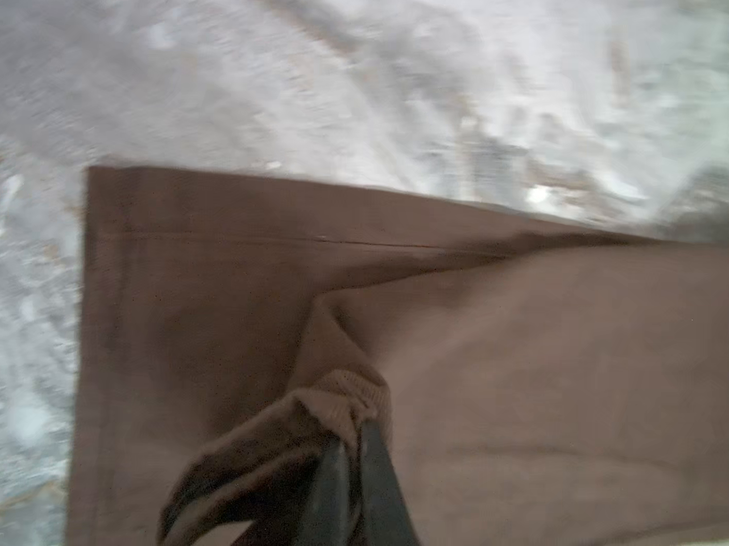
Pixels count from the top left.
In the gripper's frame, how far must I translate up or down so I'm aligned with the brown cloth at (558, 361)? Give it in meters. You'd move 0.068 meters down.
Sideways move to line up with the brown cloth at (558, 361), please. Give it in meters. Around 0.129 meters to the right.
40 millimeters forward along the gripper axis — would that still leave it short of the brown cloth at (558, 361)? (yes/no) yes
